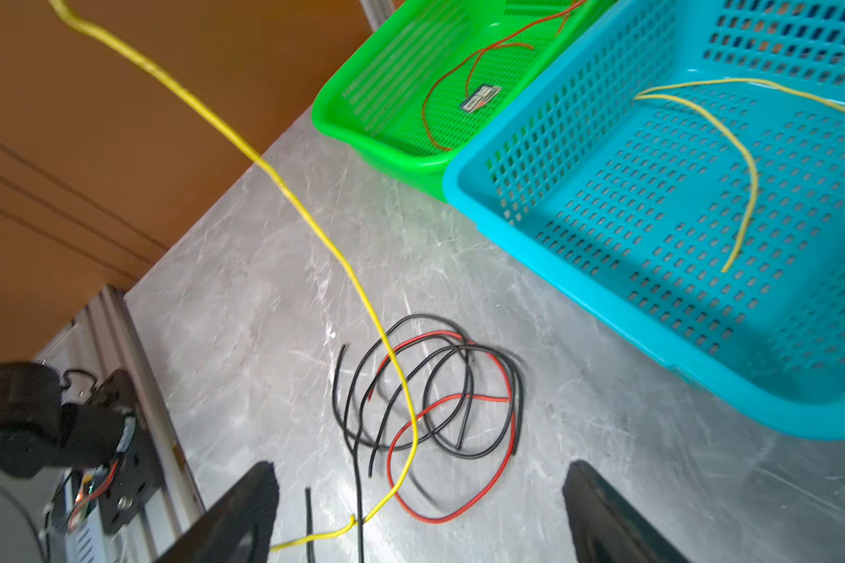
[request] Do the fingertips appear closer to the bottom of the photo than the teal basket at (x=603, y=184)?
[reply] Yes
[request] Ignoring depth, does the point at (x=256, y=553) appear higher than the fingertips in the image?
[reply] No
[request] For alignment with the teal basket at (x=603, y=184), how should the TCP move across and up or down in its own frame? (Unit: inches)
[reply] 7.0 in right / 1.0 in up
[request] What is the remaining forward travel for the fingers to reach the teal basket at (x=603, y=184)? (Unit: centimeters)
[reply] About 29.1 cm
